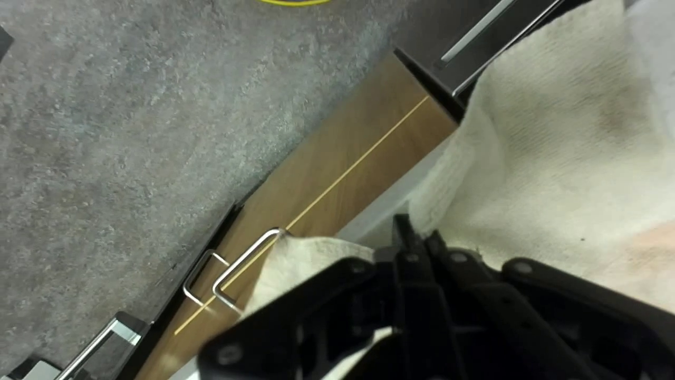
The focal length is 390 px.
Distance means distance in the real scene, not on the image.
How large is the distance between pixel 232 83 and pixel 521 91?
1042 mm

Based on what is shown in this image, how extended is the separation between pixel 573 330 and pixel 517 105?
97mm

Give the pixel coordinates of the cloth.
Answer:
(569, 180)

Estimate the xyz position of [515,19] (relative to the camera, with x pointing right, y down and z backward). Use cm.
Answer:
(12.1, -11.7, -26.6)

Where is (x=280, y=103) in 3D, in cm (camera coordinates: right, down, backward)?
(-17.0, -25.0, -111.3)

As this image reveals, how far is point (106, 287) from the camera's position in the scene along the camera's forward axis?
4.677ft

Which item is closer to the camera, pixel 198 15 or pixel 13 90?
pixel 198 15

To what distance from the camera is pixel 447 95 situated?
277 millimetres

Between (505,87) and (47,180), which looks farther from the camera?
(47,180)

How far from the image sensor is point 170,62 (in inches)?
42.75

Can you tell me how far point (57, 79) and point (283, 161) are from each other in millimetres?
694

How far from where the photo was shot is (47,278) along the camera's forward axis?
141.9 centimetres

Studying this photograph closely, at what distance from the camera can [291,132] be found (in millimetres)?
1145

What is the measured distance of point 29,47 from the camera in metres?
1.089

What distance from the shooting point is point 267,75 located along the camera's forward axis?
3.558 feet

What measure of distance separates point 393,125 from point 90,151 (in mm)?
1149

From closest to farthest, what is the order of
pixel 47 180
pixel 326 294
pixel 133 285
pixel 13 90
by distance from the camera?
pixel 326 294 < pixel 13 90 < pixel 47 180 < pixel 133 285

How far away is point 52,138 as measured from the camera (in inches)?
47.05
